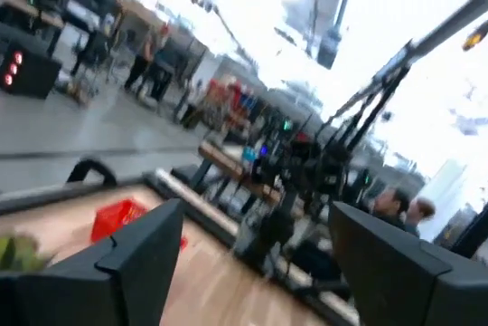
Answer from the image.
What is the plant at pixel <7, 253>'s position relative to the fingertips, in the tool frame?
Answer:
21.3 cm left / 10.7 cm down / 12.0 cm forward
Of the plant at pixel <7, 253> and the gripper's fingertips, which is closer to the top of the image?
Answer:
the gripper's fingertips
